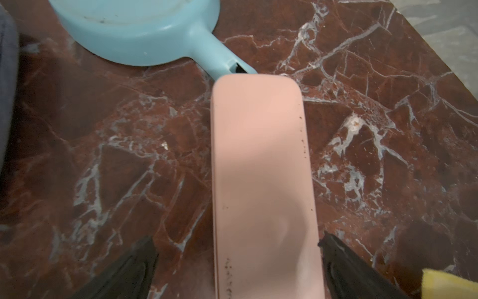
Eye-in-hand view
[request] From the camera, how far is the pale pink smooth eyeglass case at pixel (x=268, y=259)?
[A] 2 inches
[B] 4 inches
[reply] [B]
